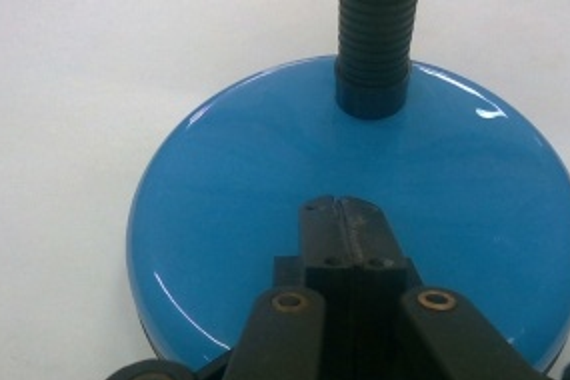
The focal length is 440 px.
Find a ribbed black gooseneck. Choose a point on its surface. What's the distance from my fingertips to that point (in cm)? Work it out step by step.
Where the fingertips would meet: pixel (339, 265), depth ~ 11.2 cm
Ribbed black gooseneck: pixel (373, 45), depth ~ 13.0 cm
Ahead = object depth - fingertip depth = 13.0 - 11.2 = 1.8 cm
Right of the fingertips ~ 1.1 cm
Down from the fingertips ~ -6.5 cm
Total distance = sqrt(ahead**2 + right**2 + down**2) = sqrt(1.8**2 + 1.1**2 + (-6.5)**2) = 6.8 cm
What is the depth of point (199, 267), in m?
0.120
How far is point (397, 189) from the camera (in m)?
0.131
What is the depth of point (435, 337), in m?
0.064
